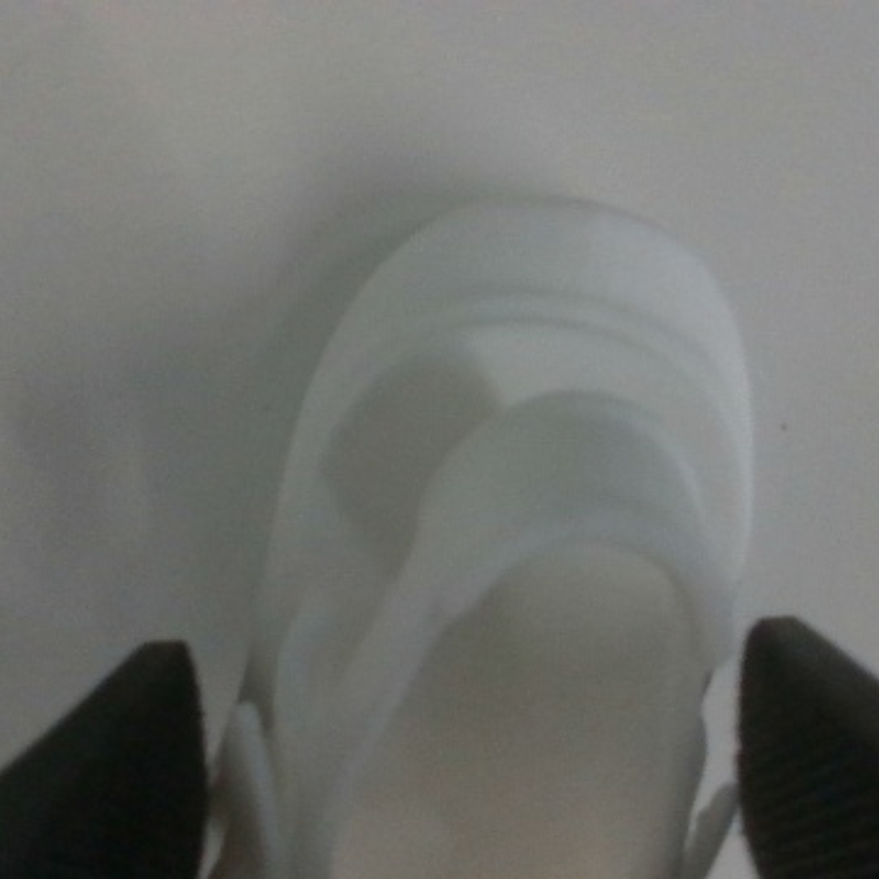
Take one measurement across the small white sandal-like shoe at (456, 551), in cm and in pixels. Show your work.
Physical size ≈ 5.6 cm
Endpoints: (278, 512), (731, 613)
Size in the image = √((731 - 278)² + (613 - 512)²) = 464 px
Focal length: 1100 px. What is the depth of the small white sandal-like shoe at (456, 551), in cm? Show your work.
Depth = focal length × physical size / size in the image = 1100 × 5.6 / 464 = 13.3 cm
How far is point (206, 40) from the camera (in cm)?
11.8
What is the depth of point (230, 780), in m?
0.13
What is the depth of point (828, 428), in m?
0.13
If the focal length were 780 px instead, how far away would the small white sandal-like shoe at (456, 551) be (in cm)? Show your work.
Depth = focal length × physical size / size in the image = 780 × 5.6 / 464 = 9.4 cm
